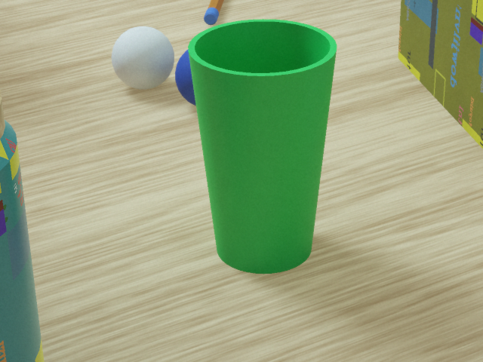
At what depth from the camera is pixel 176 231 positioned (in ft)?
1.947

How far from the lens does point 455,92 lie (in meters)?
0.694

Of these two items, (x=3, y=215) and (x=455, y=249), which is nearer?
(x=3, y=215)

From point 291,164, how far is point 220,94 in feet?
0.153

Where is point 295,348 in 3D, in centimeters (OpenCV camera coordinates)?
(2.3, 7.3, 50.6)

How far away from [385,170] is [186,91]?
13.5 cm

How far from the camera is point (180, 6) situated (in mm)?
879

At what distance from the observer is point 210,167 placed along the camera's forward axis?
541 mm

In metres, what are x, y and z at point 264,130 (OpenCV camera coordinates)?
(0.010, -0.022, 0.513)

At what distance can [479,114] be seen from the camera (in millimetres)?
664

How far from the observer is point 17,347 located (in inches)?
17.39

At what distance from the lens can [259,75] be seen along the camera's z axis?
1.633ft

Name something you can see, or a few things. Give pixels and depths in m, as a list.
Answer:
- ball (143,57): 0.722 m

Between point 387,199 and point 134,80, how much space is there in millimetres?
196

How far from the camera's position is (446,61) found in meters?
0.702

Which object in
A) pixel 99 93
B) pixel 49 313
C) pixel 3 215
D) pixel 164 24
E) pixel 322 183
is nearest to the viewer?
pixel 3 215

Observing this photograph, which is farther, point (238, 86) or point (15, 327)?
point (238, 86)

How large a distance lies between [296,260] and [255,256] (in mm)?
21
